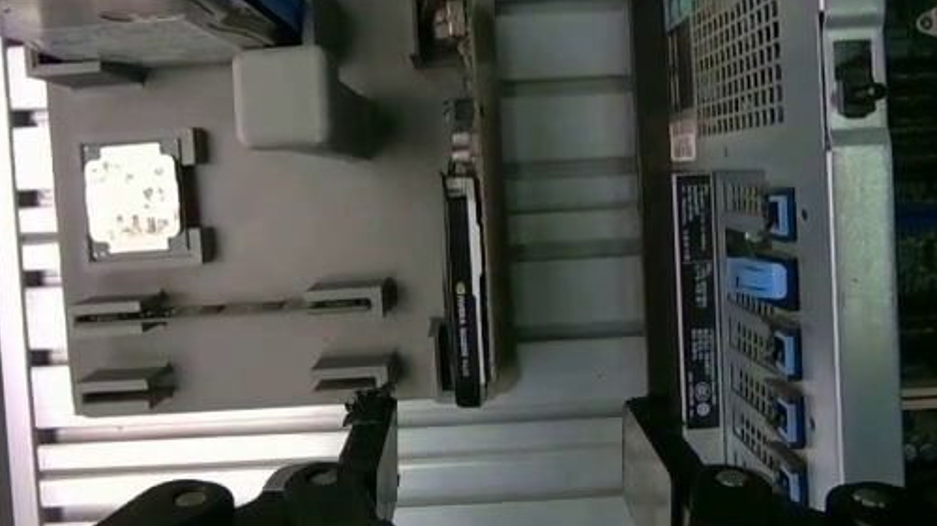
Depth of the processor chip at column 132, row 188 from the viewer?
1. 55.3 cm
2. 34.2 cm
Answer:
2.
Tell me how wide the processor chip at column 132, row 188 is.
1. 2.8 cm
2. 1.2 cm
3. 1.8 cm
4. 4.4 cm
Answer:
4.
